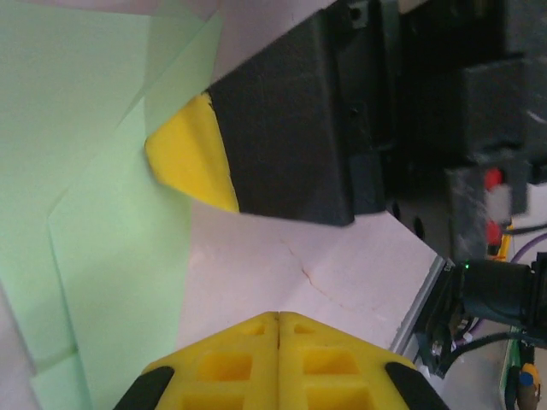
camera range to the spot at [230, 90]	8.8 centimetres
the spot at [68, 225] camera distance	10.2 centimetres
range to the spot at [93, 310]	10.8 centimetres
